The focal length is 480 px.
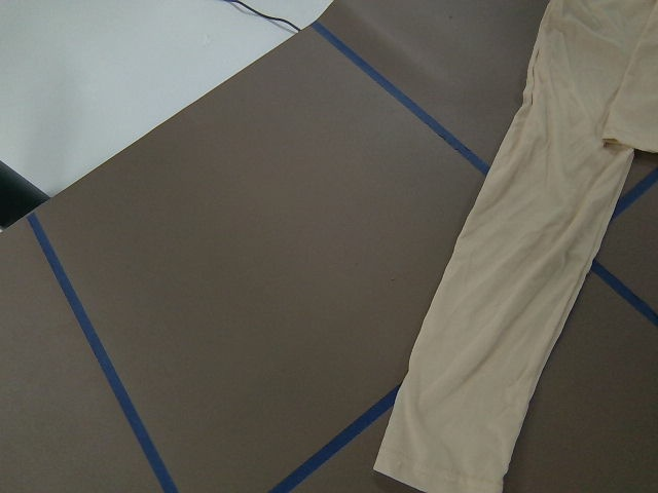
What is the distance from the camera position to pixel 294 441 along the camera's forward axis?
39.8cm

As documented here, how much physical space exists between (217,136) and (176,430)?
1.023ft

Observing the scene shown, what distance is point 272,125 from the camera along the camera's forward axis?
0.533 meters

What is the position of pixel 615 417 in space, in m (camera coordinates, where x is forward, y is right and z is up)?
(0.371, 0.223, -0.131)

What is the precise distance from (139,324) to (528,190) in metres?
0.395

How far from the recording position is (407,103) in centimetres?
51.9

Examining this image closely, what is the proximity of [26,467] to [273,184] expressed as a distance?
346 mm

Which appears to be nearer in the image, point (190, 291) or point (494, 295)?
point (494, 295)

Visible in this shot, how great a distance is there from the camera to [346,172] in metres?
0.496

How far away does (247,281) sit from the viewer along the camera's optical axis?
0.462 m

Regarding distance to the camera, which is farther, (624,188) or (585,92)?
(585,92)

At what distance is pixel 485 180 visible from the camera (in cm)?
46.3

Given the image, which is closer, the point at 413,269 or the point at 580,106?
the point at 413,269

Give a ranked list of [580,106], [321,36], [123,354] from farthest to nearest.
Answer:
[321,36]
[580,106]
[123,354]

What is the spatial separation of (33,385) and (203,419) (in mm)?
174

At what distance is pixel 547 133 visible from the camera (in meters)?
0.480

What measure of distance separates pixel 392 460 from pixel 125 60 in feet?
2.342

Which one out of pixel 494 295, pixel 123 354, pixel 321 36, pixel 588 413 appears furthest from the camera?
pixel 321 36

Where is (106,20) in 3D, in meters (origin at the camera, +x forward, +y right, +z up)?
(0.810, -0.379, 0.390)

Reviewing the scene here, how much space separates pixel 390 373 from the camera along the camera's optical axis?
409 millimetres

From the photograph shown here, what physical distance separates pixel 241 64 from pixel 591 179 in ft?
1.686

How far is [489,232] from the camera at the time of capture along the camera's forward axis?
0.445 meters

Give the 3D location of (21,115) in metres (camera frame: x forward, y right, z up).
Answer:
(0.748, -0.484, 0.210)
